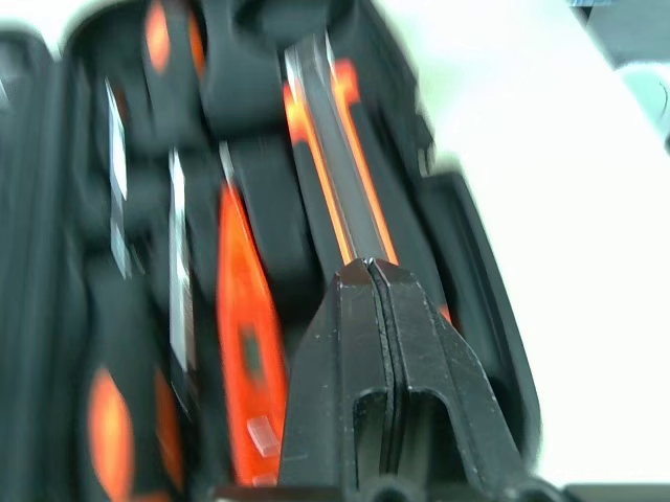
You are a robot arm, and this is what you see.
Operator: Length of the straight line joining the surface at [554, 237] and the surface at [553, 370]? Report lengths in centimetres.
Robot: I'd say 4.9 cm.
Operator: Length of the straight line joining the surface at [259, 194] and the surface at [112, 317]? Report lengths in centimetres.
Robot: I'd say 6.3 cm.
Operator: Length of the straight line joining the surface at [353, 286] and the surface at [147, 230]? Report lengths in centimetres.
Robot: I'd say 10.3 cm.
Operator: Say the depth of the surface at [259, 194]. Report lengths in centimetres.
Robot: I'd say 14.8 cm.
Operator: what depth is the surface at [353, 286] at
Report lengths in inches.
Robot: It's roughly 2.9 in from the lens.
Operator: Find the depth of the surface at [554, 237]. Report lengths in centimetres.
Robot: Around 15.4 cm.
